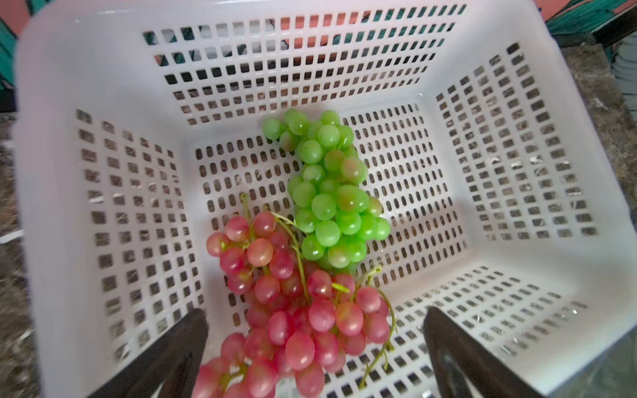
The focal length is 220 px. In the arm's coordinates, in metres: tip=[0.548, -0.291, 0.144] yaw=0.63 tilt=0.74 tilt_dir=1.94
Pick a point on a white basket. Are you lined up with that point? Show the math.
White basket: at (509, 243)
Going straight down, the gripper lands at: (289, 289)
Gap right in the picture ≈ 0.223 m
Gap up in the picture ≈ 0.031 m
Picture right, in the arm's axes = (cos(yaw), sin(yaw)) = (cos(0.63), sin(0.63)) = (0.808, 0.589)
Picture up, in the arm's axes = (-sin(yaw), cos(yaw)) = (-0.589, 0.808)
Move = gap right × picture right + gap up × picture up = 0.223 × (0.808, 0.589) + 0.031 × (-0.589, 0.808) = (0.162, 0.156) m
New position = tip + move = (0.548, -0.291) + (0.162, 0.156) = (0.710, -0.135) m
Length of the move = √(0.162² + 0.156²) = 0.225 m
Lined up (within 0.02 m)? 0.225 ≥ 0.02, so no
